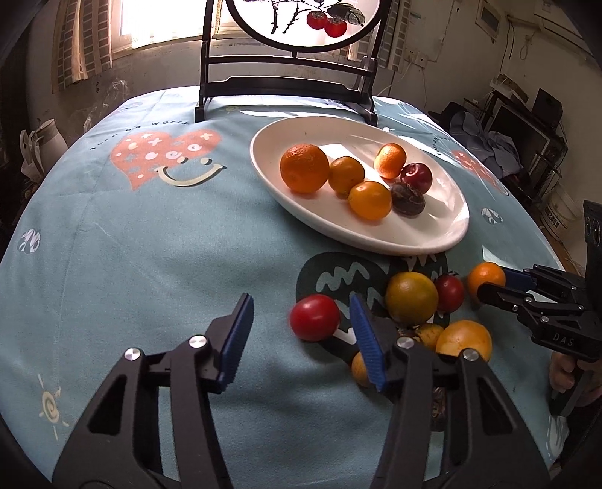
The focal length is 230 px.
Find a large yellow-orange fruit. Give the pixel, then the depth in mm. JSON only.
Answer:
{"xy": [465, 339], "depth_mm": 99}

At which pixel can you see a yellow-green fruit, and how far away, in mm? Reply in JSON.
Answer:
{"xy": [411, 298], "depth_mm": 135}

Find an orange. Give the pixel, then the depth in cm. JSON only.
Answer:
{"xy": [485, 276], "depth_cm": 15.1}

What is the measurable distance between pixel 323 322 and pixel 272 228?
9.1cm

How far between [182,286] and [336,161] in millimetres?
169

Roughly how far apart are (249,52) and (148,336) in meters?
1.07

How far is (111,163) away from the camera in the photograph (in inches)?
7.99

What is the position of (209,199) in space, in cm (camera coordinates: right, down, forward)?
(-8.5, -3.7, 20.2)

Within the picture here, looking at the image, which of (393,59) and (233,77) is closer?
(233,77)

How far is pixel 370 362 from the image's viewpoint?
78 mm

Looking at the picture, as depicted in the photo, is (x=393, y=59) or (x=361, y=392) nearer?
(x=361, y=392)

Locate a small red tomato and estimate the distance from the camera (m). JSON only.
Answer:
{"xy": [315, 317], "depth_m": 0.127}

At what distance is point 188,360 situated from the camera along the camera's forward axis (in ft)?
0.21

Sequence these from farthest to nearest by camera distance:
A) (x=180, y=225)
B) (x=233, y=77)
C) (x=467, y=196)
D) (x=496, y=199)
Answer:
1. (x=233, y=77)
2. (x=496, y=199)
3. (x=467, y=196)
4. (x=180, y=225)

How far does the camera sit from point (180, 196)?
19.6 cm

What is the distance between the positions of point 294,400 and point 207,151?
270 mm

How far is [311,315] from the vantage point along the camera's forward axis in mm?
127

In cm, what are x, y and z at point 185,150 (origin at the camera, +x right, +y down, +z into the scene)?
(-14.3, -10.9, 24.7)

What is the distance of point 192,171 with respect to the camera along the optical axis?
0.22 metres

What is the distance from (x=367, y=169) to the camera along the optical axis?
0.897 ft

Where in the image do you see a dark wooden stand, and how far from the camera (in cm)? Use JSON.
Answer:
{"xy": [285, 86], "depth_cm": 39.0}

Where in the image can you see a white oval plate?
[443,233]

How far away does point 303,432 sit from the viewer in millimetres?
97
